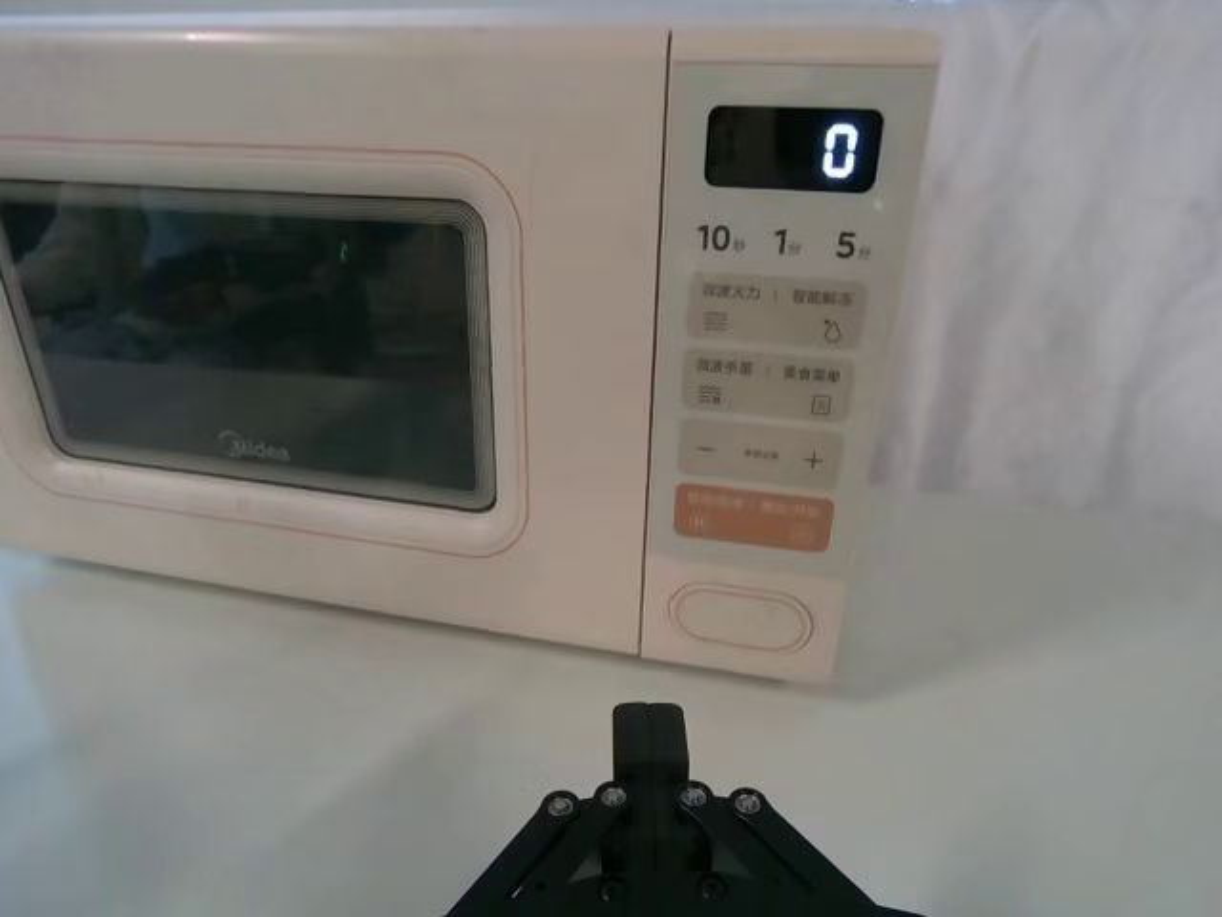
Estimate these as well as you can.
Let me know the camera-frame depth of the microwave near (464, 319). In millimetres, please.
286 mm
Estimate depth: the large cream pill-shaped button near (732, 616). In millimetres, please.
308 mm
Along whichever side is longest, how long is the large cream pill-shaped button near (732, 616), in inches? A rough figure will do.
2 in
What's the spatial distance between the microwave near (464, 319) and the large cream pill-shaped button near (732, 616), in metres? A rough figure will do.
0.16 m
